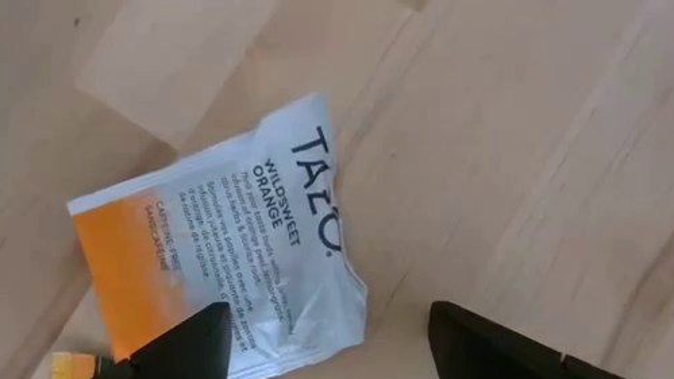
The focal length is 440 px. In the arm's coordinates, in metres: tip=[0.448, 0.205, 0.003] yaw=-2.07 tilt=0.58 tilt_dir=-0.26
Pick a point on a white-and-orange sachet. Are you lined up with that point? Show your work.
White-and-orange sachet: pixel (226, 265)
Going straight down, the gripper lands at: (343, 318)
Gap right in the picture ≈ -0.032 m
Gap up in the picture ≈ 0.015 m
Picture right, in the arm's axes = (cos(yaw), sin(yaw)) = (cos(-2.07), sin(-2.07)) = (-0.479, -0.878)
Picture up, in the arm's axes = (-sin(yaw), cos(yaw)) = (0.878, -0.479)
Move = gap right × picture right + gap up × picture up = -0.032 × (-0.479, -0.878) + 0.015 × (0.878, -0.479) = (0.028, 0.021) m
Goal = tip + move = (0.448, 0.205) + (0.028, 0.021) = (0.476, 0.226) m
Length of the move = √(0.028² + 0.021²) = 0.035 m
Lined up (within 0.02 m)? 0.035 ≥ 0.02, so no
